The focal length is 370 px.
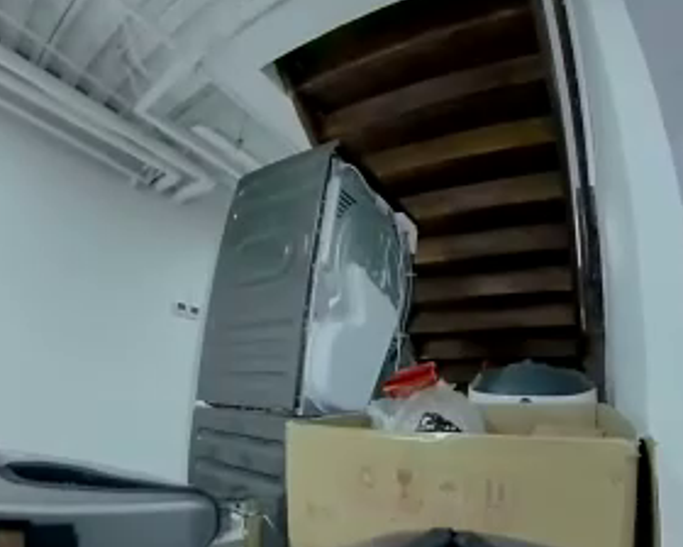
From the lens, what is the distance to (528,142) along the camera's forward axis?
4.954 feet

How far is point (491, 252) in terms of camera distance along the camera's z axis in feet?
6.270

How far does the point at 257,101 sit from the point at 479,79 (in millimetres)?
1113

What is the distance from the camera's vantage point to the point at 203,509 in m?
0.136

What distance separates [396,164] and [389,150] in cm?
11.6

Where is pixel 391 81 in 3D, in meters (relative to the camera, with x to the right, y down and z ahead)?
(0.200, -0.931, 1.748)

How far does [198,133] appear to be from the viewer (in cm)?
218.9

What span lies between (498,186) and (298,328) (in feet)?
4.290

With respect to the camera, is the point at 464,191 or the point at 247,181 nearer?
the point at 247,181

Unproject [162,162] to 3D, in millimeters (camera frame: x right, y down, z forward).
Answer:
(-1181, -736, 2468)

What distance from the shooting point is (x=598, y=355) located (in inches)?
74.61

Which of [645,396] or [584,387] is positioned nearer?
[645,396]

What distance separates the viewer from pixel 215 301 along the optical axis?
128.7 centimetres

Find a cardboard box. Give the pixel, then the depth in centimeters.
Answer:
(462,484), 37.2 centimeters

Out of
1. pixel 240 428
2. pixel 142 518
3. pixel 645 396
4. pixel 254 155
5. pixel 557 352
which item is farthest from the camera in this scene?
pixel 254 155

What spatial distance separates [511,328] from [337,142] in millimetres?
1629

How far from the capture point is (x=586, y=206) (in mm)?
1888

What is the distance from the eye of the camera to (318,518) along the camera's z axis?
0.489 m
